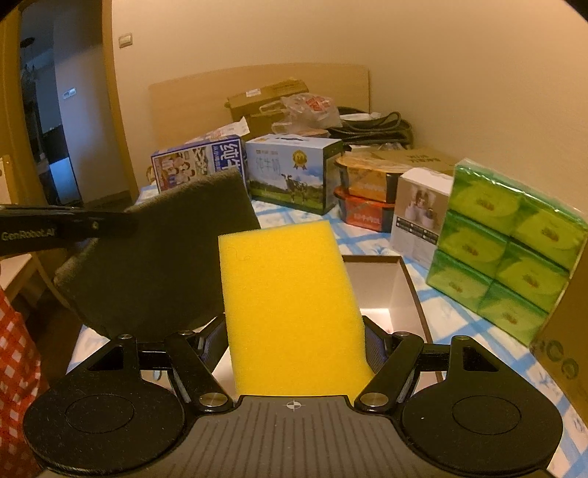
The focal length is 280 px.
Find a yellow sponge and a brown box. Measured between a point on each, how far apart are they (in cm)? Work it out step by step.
Yellow sponge: at (294, 325), depth ≈ 12.0 cm
Brown box: at (246, 103), depth ≈ 121.2 cm
Gap across the image ≈ 81.6 cm
Depth gap = 121.2 - 12.0 = 109.2 cm
Total distance = sqrt(gap across the image^2 + depth gap^2) = sqrt(81.6^2 + 109.2^2) = 136.3 cm
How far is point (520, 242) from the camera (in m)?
0.333
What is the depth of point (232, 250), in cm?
14.1
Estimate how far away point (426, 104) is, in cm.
109.7
